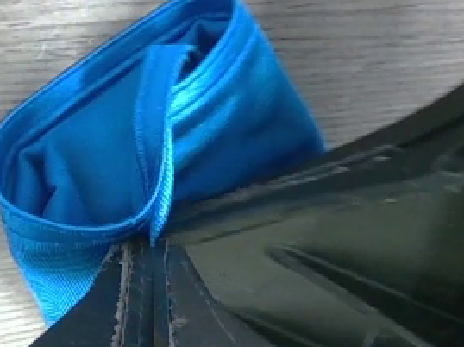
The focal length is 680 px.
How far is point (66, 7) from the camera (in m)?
0.155
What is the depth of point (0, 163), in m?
0.155
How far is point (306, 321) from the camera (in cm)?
15.0
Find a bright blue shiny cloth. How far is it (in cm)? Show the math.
Position in the image: (185, 109)
Endpoints: (6, 228), (274, 58)
Size in pixels = √((274 − 6)² + (228 − 58)²) = 317 px
True size ≈ 7.2 cm
Depth = focal length × true size ÷ size in pixels = 680 × 7.2 ÷ 317 = 15.4 cm
